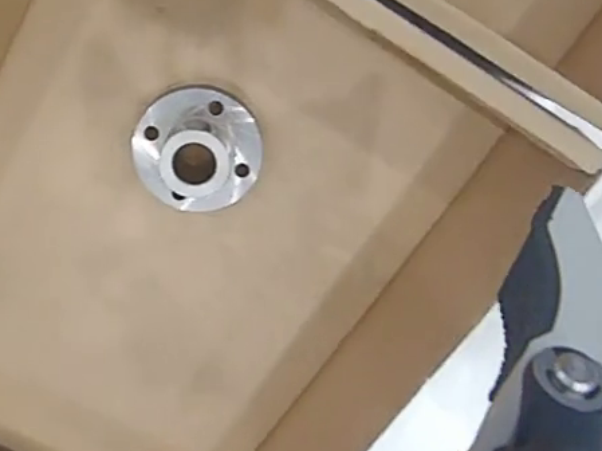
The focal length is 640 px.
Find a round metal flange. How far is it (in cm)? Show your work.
Location: (193, 141)
Endpoints: (132, 148), (262, 148)
Span in the image = 262 − 132 = 130 px
Physical span ≈ 5.6 cm
Distance = focal length × physical span ÷ span in the image = 640 × 5.6 ÷ 130 = 27.6 cm
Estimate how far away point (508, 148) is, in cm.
26.2
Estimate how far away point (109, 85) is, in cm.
27.7
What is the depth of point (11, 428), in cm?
34.1
